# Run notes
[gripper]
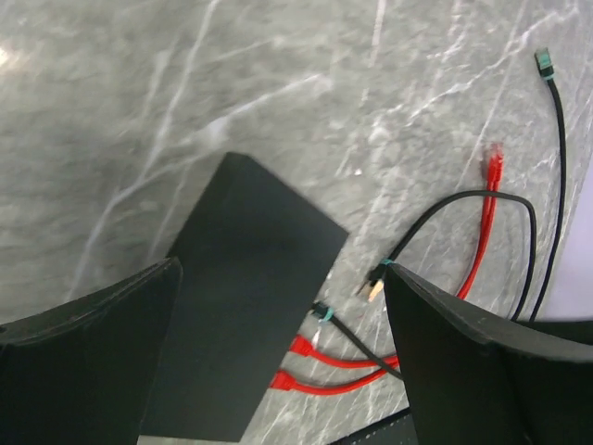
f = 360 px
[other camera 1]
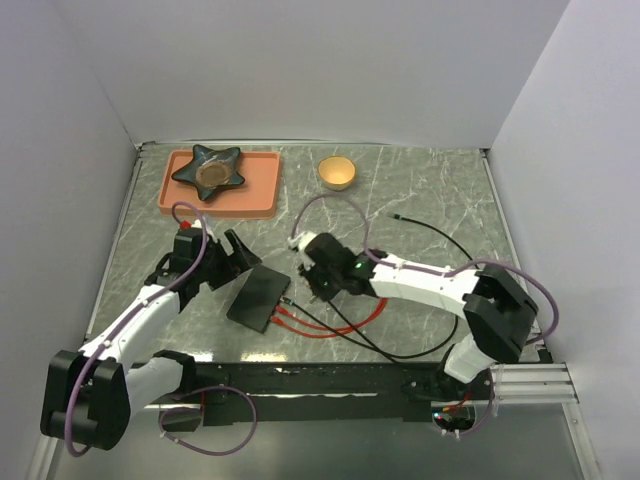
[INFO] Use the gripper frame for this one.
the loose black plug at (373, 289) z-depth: 12.7 in
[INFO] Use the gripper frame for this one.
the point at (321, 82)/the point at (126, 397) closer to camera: The point at (126, 397)
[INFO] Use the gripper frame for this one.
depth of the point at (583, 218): 26.3 in
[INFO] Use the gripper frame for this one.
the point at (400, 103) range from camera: 11.5 in
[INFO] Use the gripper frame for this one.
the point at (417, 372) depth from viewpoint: 4.2 in
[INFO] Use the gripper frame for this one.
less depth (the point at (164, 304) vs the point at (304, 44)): The point at (164, 304)
